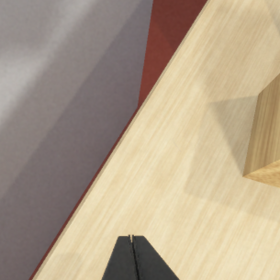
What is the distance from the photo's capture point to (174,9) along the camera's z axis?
128.9 centimetres

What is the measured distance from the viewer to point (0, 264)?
0.603 m

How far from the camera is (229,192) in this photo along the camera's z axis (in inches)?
6.91

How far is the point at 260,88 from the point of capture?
195 mm

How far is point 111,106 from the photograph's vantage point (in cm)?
77.3

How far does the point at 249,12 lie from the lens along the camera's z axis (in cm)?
21.1

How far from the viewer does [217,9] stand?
8.28 inches

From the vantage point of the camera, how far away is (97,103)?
64.2 cm

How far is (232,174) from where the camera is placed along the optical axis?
179 millimetres
